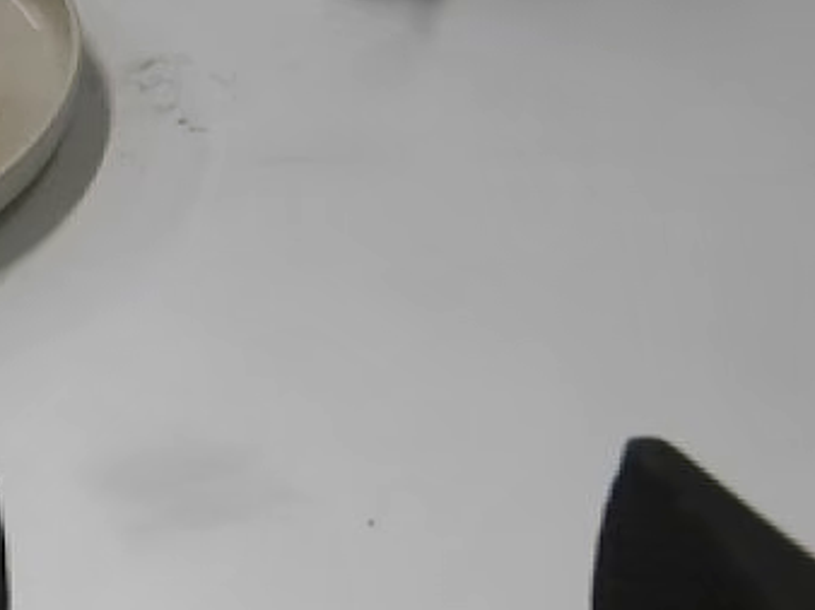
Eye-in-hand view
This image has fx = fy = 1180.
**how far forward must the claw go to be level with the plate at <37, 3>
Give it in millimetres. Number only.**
394

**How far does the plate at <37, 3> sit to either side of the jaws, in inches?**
left by 4.1

